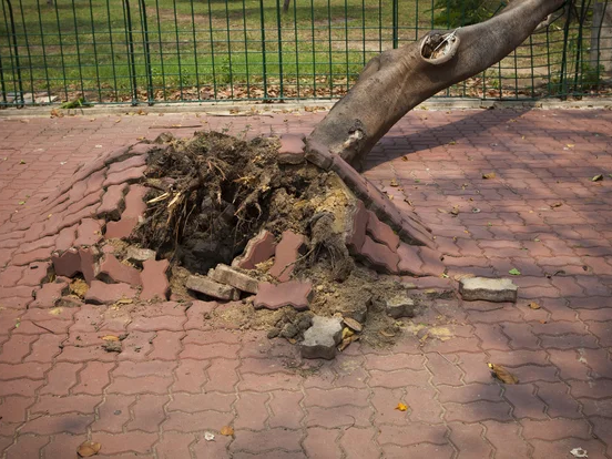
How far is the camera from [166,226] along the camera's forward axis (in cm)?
541

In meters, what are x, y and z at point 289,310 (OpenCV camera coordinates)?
(-0.10, 0.50, 4.73)

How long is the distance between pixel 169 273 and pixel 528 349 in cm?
239

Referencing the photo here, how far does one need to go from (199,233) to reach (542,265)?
2.50 meters

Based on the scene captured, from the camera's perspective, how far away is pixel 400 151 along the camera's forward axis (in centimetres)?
875

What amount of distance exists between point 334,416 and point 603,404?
4.52 feet

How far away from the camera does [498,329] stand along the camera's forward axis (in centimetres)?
467

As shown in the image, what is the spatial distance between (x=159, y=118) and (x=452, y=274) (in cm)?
612

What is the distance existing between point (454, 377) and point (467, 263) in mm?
1609

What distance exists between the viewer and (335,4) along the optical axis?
75.5ft

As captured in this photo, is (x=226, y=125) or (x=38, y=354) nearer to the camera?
(x=38, y=354)

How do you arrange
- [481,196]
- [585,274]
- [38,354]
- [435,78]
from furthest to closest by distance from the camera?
[435,78] → [481,196] → [585,274] → [38,354]

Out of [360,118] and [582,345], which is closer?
[582,345]

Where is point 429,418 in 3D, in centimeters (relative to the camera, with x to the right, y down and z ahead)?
(61, 93, 381)

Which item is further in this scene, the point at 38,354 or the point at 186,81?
the point at 186,81

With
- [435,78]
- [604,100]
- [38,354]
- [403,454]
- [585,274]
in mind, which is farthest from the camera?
[604,100]

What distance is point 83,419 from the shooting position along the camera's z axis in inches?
151

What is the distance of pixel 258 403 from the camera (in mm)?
3970

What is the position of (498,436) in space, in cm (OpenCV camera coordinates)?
(92, 98, 367)

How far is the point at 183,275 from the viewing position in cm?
534

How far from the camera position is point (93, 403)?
3.98m

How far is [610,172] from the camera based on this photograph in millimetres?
7866

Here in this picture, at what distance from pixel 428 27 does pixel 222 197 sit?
1317cm
